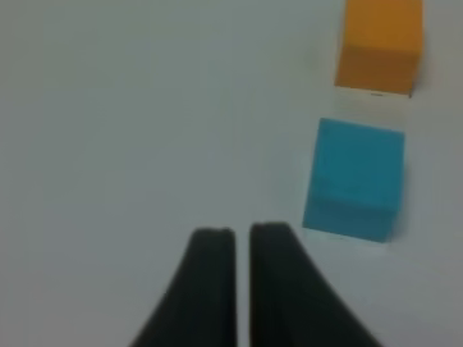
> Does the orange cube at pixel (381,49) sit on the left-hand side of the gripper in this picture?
Nope.
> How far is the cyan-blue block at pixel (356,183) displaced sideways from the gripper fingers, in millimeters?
right: 65
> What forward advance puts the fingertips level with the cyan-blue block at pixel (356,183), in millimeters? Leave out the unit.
205
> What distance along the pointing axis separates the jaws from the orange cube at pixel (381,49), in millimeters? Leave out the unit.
269
